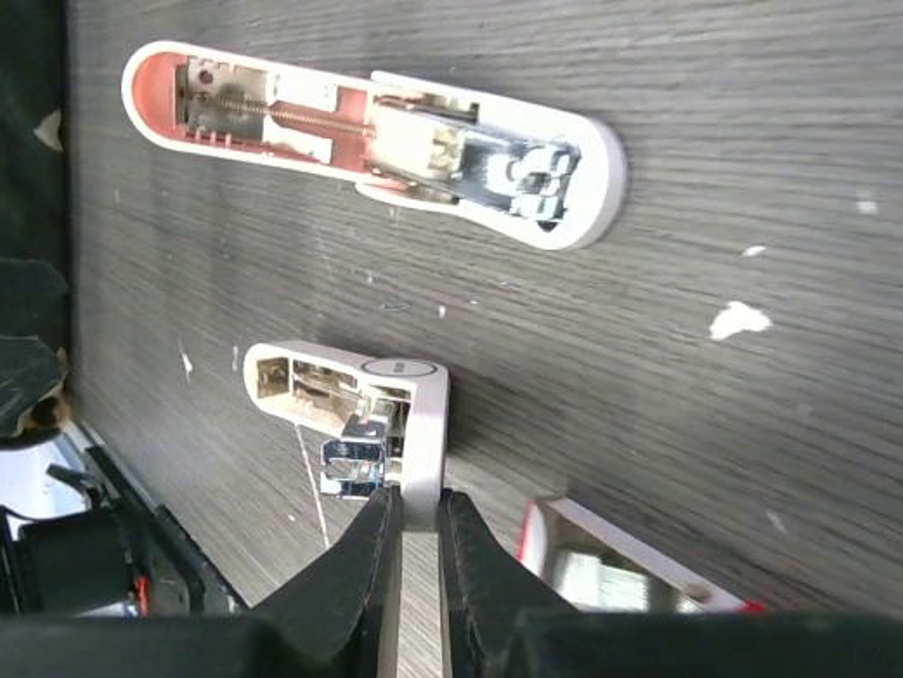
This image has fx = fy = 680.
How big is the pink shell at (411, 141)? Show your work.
True span ≈ 11.0 cm
Opposite edges: (126, 65), (623, 199)
Span in the image = √((623 - 126)² + (199 - 65)²) = 515 px
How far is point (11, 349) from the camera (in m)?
0.18
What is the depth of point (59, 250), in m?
0.47
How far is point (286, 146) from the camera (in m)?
0.16
